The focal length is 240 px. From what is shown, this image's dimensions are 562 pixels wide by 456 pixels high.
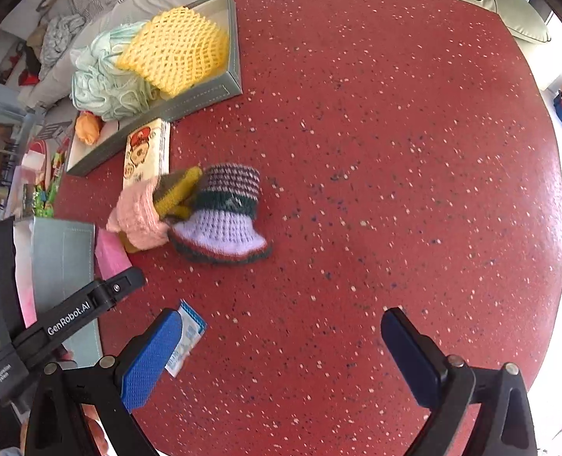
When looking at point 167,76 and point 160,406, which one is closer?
point 167,76

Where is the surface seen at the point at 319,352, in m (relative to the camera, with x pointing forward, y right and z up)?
(0.169, 0.031, -0.099)

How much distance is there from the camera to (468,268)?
14.5cm

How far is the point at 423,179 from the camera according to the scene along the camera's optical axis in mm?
162

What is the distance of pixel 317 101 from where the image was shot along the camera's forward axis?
0.190m

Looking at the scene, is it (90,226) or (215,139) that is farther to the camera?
(90,226)

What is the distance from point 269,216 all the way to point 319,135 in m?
0.080

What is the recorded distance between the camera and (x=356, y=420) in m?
0.153

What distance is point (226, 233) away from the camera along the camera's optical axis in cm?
15.0

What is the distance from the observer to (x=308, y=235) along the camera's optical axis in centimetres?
18.1

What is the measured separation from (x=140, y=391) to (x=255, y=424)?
0.178m

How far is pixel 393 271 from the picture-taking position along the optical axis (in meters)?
0.162

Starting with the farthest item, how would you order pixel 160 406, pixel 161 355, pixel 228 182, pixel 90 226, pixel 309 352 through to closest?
pixel 90 226, pixel 160 406, pixel 309 352, pixel 228 182, pixel 161 355

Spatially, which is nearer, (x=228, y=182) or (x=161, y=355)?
(x=161, y=355)

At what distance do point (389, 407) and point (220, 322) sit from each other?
171mm

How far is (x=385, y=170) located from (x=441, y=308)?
0.389 feet

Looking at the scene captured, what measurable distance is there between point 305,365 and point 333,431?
8.1 cm

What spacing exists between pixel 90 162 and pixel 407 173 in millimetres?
373

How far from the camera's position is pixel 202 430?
0.187m

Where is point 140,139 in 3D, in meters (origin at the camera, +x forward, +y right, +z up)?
(0.209, -0.147, 0.096)

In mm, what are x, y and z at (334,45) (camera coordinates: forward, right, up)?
(191, 55, 192)

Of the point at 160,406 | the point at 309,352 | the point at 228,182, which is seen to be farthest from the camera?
the point at 160,406

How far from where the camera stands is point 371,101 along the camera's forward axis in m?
0.178
